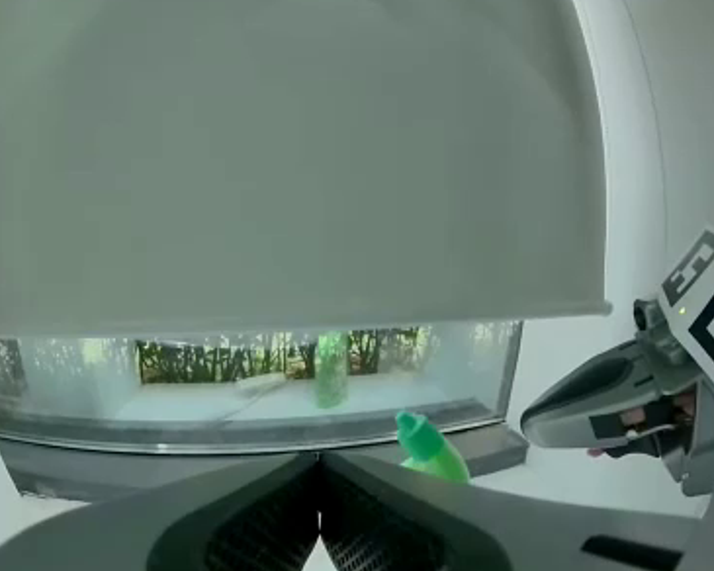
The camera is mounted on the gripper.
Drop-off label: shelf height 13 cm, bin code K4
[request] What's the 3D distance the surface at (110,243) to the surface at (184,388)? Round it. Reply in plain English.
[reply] Around 42 centimetres.
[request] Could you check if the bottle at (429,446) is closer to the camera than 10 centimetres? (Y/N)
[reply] N
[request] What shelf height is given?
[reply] The shelf height given is 13 cm.
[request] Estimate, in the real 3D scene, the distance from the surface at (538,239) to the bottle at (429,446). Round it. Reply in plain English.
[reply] 23 centimetres or so.
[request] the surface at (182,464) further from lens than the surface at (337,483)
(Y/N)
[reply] Y
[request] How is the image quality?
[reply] The image is somewhat soft, with muted, slightly greenish colours.
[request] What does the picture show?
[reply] A robot's gripper faces a window with a mostly lowered grey blind, with a green bottle near the sill and another gripper at the right.
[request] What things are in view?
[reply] Roller blind, window, green bottle, plants outside, robot grippers
